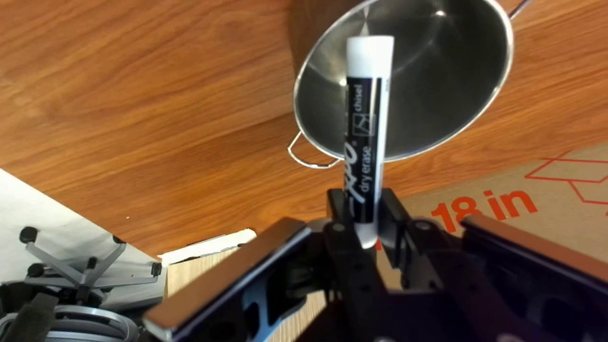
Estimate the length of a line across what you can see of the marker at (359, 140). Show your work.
Real span ≈ 1.7 cm
Edges: (345, 139), (385, 143)
Apparent span = √((385 - 345)² + (143 - 139)²) = 40 px
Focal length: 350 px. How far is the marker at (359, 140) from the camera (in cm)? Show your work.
Depth = focal length · real span / apparent span = 350 · 1.7 / 40 = 14.9 cm
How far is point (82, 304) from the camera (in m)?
1.94
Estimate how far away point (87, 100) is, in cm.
22.0
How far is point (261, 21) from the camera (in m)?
0.19
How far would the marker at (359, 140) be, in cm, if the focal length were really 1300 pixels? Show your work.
Depth = focal length · real span / apparent span = 1300 · 1.7 / 40 = 55.2 cm
